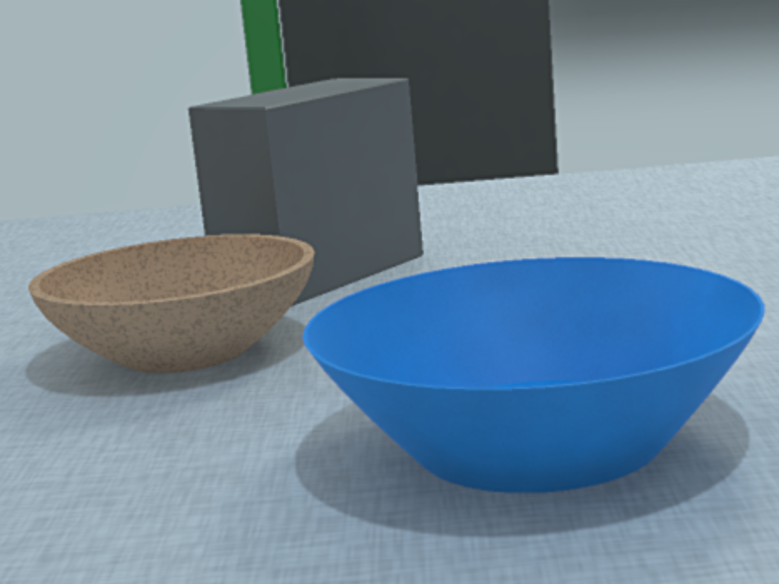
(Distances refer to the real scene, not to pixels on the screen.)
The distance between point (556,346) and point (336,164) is 17.8 cm.
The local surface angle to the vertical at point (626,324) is 37°.
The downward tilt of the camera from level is 15°.
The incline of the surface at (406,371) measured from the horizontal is 52°.
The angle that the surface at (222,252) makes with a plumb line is 23°.
